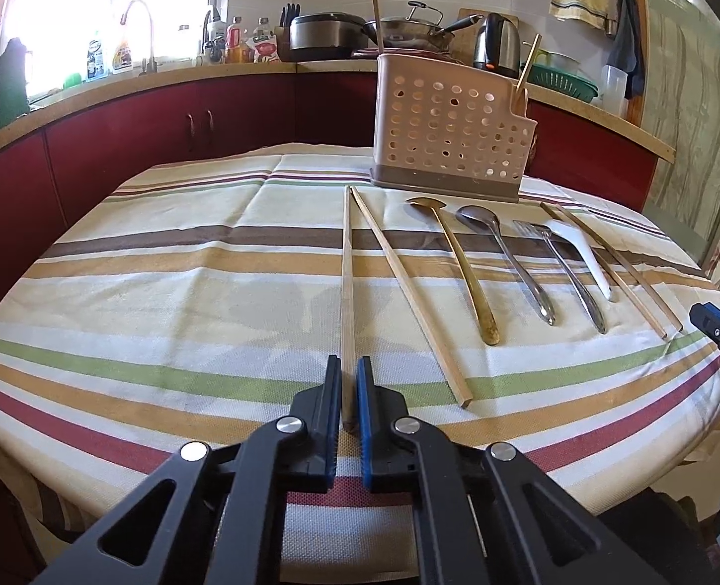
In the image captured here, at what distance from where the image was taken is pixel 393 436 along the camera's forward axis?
0.230 ft

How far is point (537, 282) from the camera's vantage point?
19.7 centimetres

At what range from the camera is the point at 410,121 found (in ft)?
0.886

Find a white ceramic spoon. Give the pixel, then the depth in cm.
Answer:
[587, 256], 21.6 cm

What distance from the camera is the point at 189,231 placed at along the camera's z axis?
217 mm

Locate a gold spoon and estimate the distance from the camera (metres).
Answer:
[459,268], 0.201 metres

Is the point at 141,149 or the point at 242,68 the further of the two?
the point at 242,68

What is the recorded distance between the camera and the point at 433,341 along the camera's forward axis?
0.476ft

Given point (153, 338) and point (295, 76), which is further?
point (295, 76)

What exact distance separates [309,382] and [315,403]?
0.129ft

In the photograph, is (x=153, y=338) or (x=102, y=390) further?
(x=153, y=338)

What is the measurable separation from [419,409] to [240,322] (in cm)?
9.7

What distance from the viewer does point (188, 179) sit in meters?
0.321

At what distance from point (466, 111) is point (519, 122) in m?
0.066

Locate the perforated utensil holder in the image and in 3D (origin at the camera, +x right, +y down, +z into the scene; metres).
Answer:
(449,129), at (0.093, -0.166, 0.272)

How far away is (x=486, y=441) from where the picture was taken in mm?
107

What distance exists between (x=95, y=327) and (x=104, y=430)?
0.074m

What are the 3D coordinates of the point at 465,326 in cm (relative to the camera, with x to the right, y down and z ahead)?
(5.7, 1.8, 15.9)

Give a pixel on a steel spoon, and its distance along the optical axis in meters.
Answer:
(534, 293), 0.181 meters

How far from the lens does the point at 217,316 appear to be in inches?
5.90

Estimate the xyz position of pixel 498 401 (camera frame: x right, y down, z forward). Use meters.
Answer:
(0.063, 0.049, 0.122)

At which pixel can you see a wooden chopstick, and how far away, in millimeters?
(348, 288), 176 millimeters

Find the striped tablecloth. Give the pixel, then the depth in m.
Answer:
(161,268), 0.178 m
